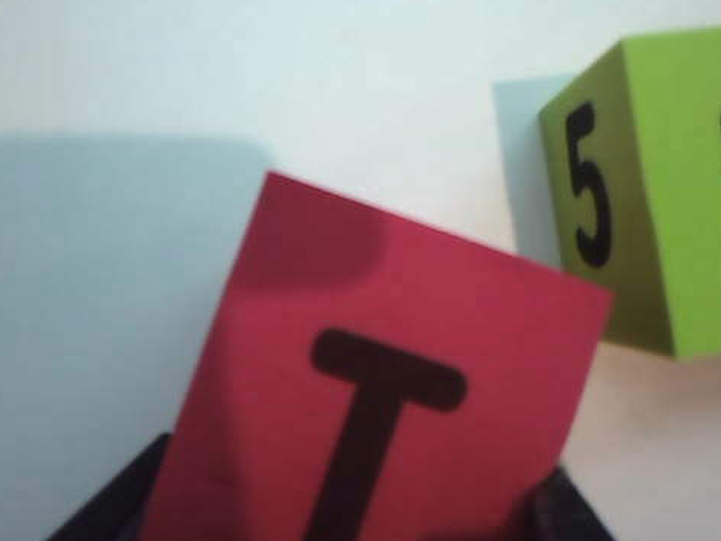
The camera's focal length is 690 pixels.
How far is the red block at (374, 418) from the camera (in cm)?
8.5
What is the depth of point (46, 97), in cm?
14.8
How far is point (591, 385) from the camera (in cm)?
15.2
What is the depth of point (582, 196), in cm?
13.5
